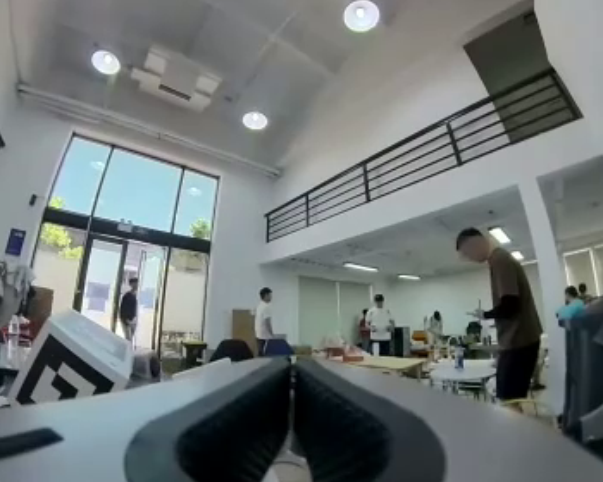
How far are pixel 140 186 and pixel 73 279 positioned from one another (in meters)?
2.212

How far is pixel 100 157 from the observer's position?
13.938ft

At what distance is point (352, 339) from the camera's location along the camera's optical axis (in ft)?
22.558

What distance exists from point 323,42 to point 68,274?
626.2 centimetres

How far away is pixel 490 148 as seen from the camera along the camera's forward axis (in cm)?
274.3

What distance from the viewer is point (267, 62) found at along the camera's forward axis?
4412 millimetres

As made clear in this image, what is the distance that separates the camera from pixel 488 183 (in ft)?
8.545

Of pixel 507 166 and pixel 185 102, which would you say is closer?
pixel 507 166

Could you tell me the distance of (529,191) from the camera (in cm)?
219.8

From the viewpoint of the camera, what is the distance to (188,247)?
200.25 inches

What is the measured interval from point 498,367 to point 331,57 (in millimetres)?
5422

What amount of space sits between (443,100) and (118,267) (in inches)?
242.79

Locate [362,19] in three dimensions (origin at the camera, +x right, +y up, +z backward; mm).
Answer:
(921, 3213, -3034)

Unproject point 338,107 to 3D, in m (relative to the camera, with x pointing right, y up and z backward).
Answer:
(0.786, 2.769, -4.999)

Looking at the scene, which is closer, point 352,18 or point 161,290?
point 352,18

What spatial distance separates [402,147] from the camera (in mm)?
3785

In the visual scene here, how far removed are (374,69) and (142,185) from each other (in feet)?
16.877

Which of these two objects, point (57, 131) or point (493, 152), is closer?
point (493, 152)

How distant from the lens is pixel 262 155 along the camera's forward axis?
6205 mm

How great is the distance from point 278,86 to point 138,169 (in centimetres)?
340.8

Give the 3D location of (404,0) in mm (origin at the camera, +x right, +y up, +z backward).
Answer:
(1863, 4231, -3420)
